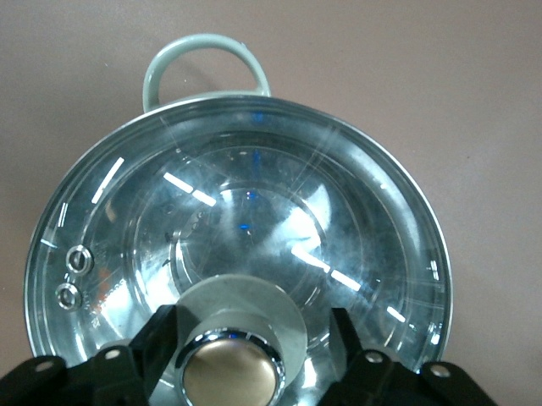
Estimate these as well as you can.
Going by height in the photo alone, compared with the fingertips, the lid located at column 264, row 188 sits higher.
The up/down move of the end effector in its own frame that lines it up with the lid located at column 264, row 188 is 7 cm up.
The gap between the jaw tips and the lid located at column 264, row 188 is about 13 cm.
